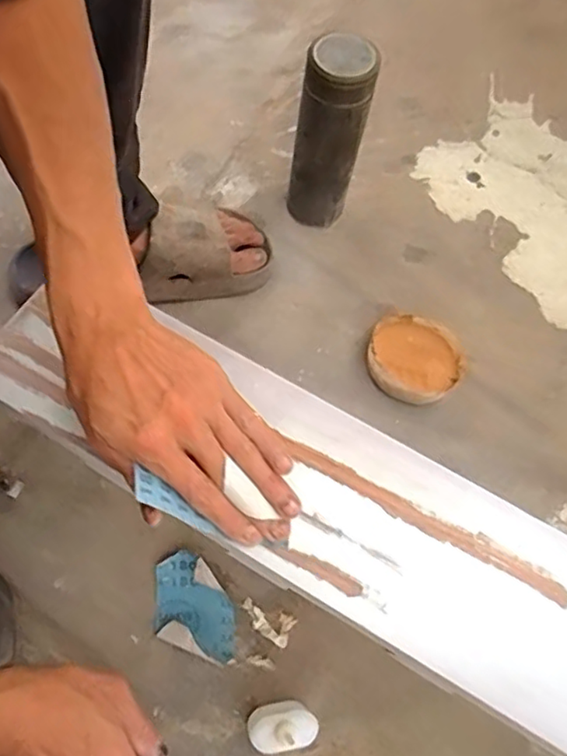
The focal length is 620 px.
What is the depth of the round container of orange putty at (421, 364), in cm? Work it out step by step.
Edges: (365, 358), (464, 358)
Real span ≈ 10.5 cm
Apparent span = 464 − 365 = 99 px
Distance = focal length × real span ÷ apparent span = 620 × 10.5 ÷ 99 = 65.8 cm
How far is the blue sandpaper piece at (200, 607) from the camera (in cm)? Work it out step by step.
Edges: (194, 554), (194, 655)
Real span ≈ 8.9 cm
Apparent span = 655 − 554 = 101 px
Distance = focal length × real span ÷ apparent span = 620 × 8.9 ÷ 101 = 54.6 cm
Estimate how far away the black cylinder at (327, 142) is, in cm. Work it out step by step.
Edges: (347, 32), (319, 227)
Real span ≈ 21.3 cm
Apparent span = √((347 − 319)² + (227 − 32)²) = 197 px
Distance = focal length × real span ÷ apparent span = 620 × 21.3 ÷ 197 = 67.0 cm
